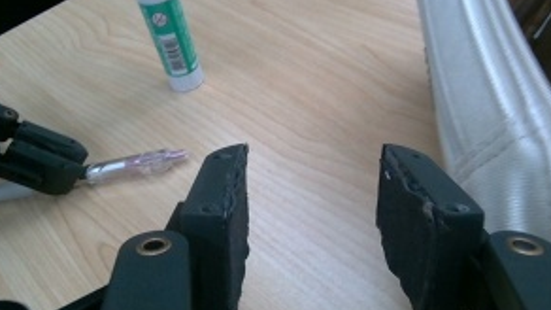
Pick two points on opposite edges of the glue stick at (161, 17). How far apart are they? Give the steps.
Actual size ≈ 2.2 cm
Opposite edges: (147, 23), (181, 10)
Size in the image = √((181 − 147)² + (23 − 10)²) = 36 px
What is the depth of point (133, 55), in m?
0.332
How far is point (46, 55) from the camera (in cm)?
34.5
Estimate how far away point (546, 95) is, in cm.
10.9
